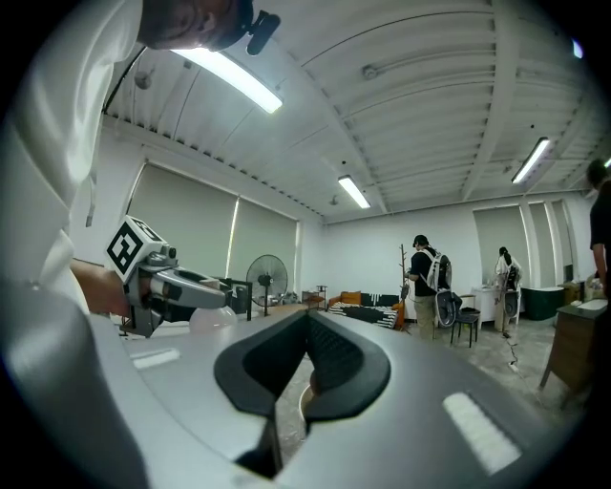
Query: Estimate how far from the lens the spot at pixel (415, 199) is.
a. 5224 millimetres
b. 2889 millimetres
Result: b. 2889 millimetres
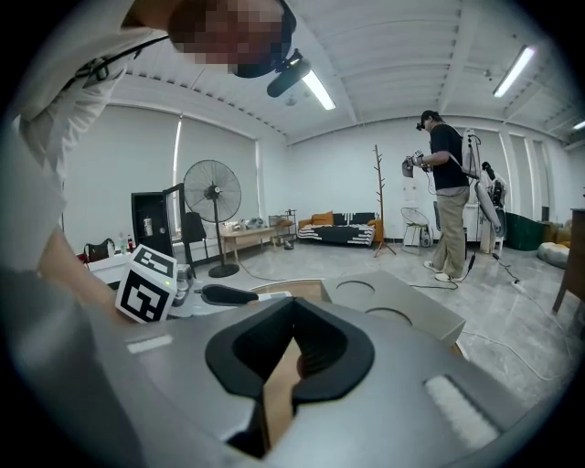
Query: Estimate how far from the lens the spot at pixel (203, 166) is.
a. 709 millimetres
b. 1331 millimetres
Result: b. 1331 millimetres
